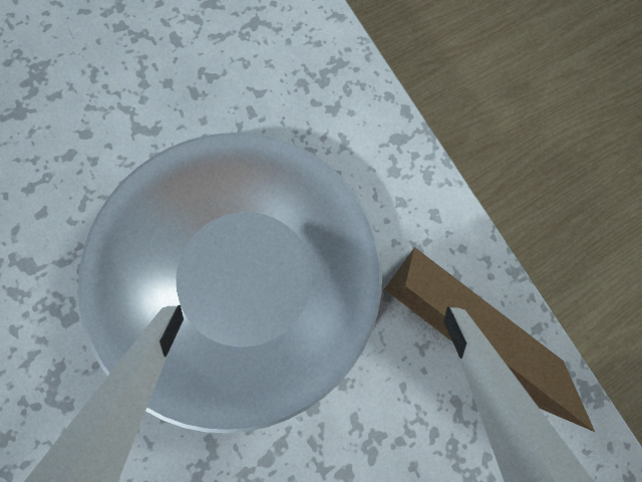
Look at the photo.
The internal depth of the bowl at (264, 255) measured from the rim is 0.035 metres.
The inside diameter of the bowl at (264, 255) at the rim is 0.143 metres.
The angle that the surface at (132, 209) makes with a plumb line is 36 deg.
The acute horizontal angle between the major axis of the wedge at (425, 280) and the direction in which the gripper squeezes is 37 deg.
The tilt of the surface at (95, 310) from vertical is 24 deg.
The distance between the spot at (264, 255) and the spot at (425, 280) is 0.093 metres.
